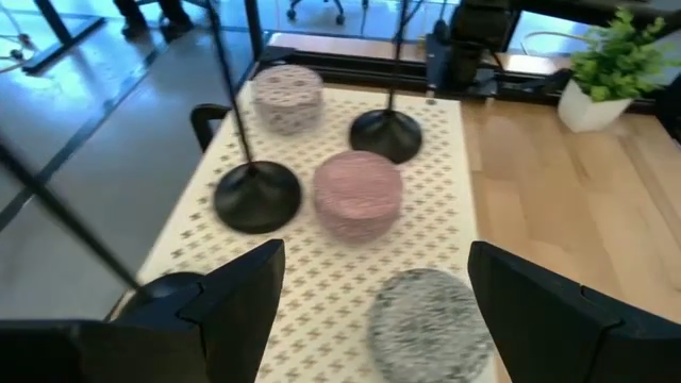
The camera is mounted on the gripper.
The spot at (109, 27) sits 2.67 meters from the camera.
Relative to the camera, the spot at (385, 297) sits at a depth of 0.20 meters.
In camera coordinates, the spot at (442, 338) has a depth of 0.18 meters.
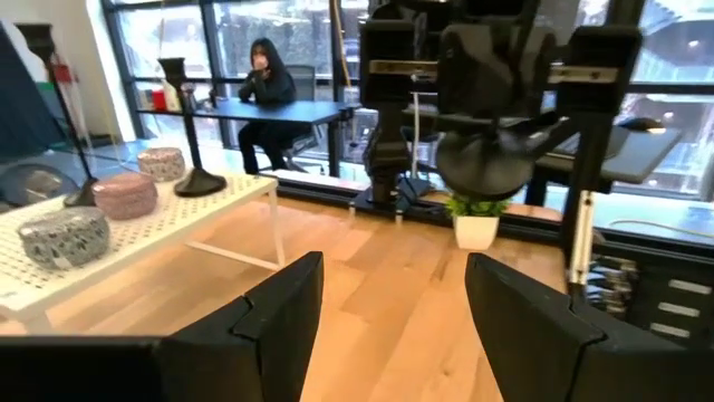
The spot at (520, 51) sits 0.24 meters from the camera.
Relative to the camera, the spot at (424, 216) sits at a depth of 0.75 meters.
In camera coordinates, the spot at (338, 273) has a depth of 0.59 meters.
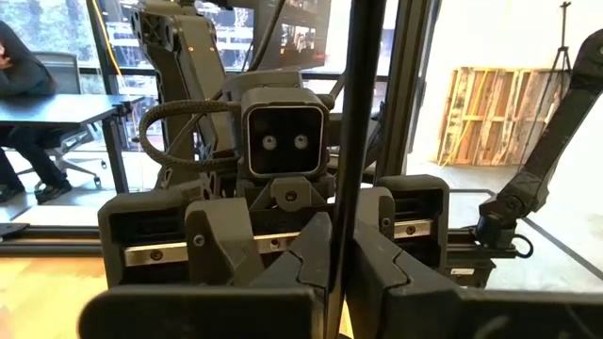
The spot at (509, 254) sits 0.60 meters from the camera.
Relative to the camera, the spot at (287, 58) sits at a depth of 0.98 meters.
In camera coordinates, the spot at (495, 237) has a depth of 0.60 meters.
